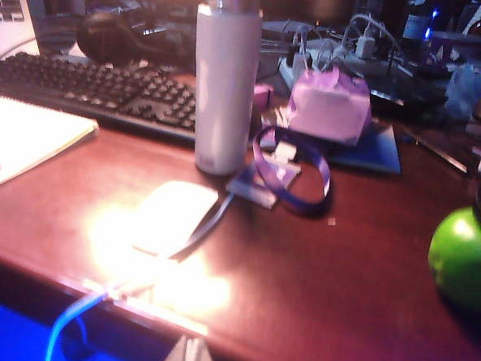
Find: distance between gripper tips and the green apple. A rough figure will do.
Answer: 25 cm
